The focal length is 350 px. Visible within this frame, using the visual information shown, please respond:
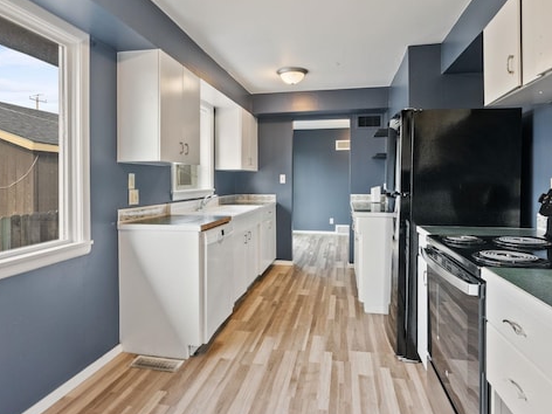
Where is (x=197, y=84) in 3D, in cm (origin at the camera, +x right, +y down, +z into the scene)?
(-66, -103, 286)

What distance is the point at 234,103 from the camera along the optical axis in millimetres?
4026

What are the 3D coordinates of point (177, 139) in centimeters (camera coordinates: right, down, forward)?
(-74, -51, 257)

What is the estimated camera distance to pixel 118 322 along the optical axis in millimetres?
2450

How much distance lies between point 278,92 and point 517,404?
412cm

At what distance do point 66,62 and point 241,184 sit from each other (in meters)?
3.13

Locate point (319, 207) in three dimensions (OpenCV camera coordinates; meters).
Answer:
(0.94, 0.00, 7.54)

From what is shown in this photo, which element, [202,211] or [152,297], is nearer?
[152,297]

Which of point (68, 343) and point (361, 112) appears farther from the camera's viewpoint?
point (361, 112)

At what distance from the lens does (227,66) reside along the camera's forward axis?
137 inches

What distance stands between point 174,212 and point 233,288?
859 millimetres

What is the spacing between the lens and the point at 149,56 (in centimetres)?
230

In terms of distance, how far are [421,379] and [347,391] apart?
1.64 ft

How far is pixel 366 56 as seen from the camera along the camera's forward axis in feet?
10.5

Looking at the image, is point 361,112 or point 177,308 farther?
point 361,112

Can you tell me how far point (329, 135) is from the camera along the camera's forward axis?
734cm

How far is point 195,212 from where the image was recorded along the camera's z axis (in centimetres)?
349

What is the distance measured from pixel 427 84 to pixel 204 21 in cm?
186

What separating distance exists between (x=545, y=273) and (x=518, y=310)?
23 centimetres

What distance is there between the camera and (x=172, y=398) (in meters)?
1.97

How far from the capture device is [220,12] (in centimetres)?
234

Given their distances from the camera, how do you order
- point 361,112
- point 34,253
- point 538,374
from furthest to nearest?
point 361,112 > point 34,253 > point 538,374

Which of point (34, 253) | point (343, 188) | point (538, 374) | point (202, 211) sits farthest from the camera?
point (343, 188)
